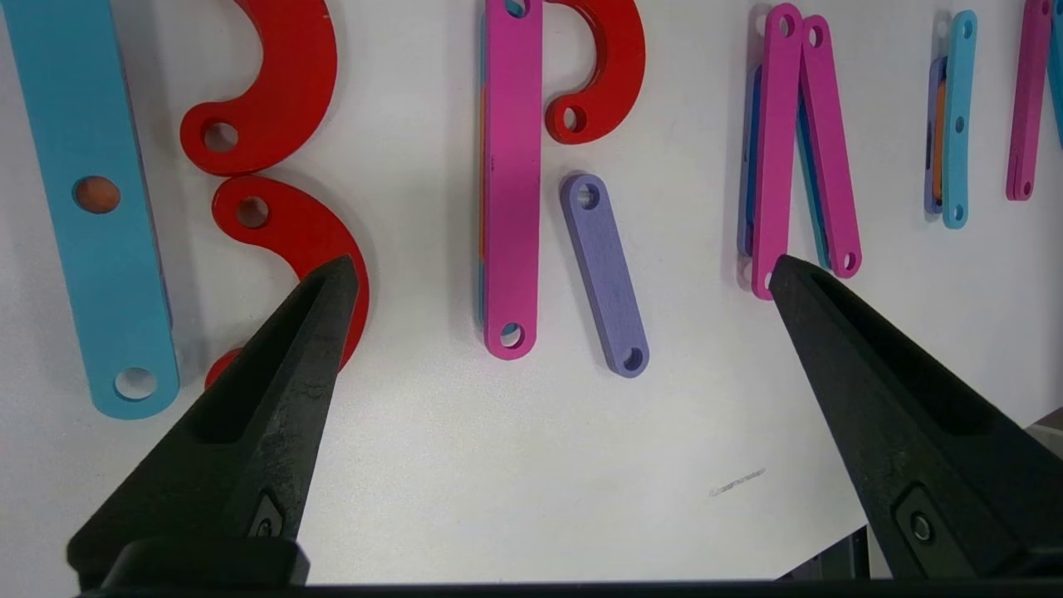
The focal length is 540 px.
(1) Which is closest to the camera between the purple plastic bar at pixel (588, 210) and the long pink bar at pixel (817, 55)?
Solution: The closer one is the purple plastic bar.
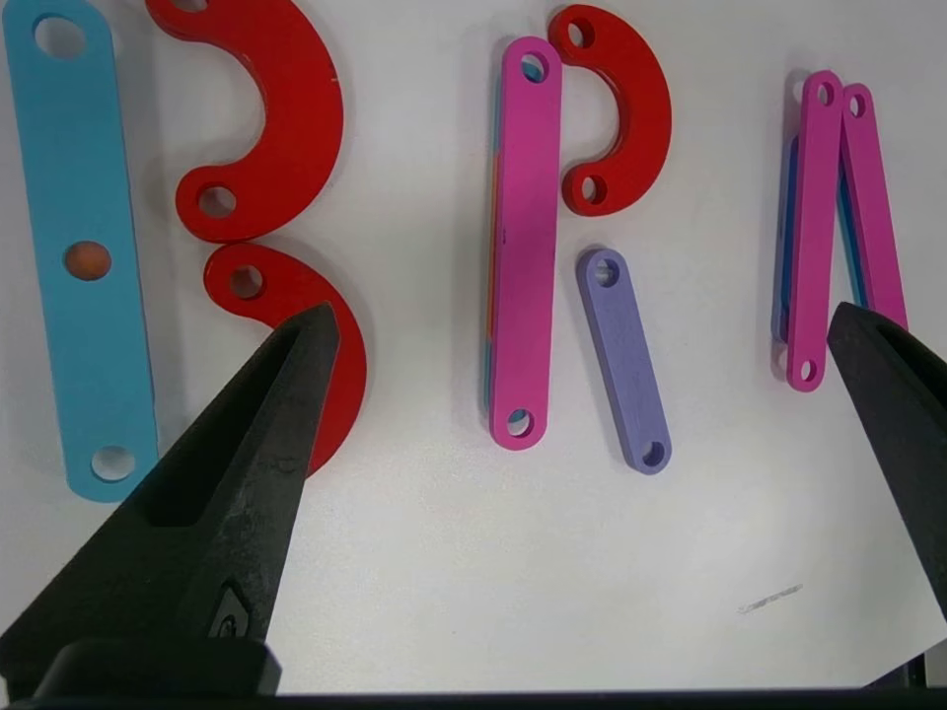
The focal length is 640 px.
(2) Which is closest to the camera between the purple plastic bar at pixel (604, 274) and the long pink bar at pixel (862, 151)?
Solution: The closer one is the purple plastic bar.
